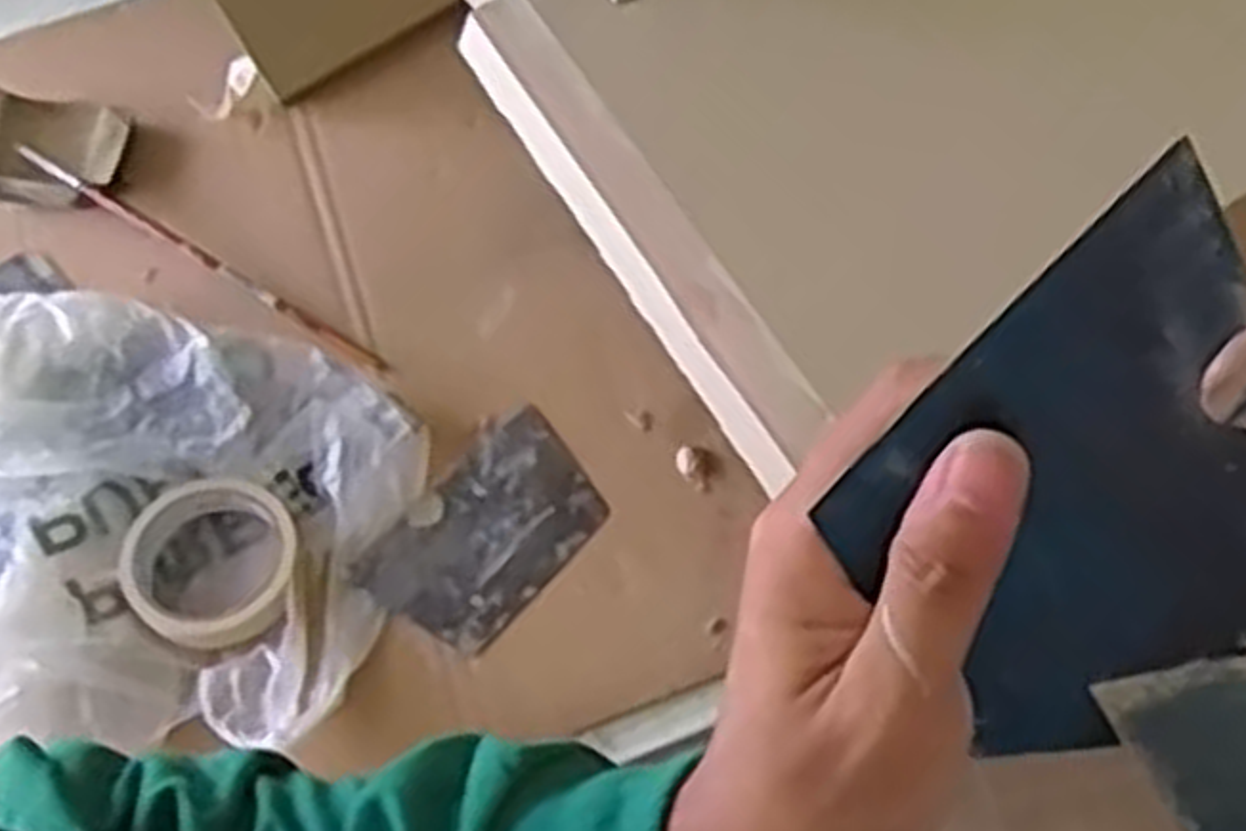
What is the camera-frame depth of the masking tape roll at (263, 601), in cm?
82.0
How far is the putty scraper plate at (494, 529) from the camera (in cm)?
84.3
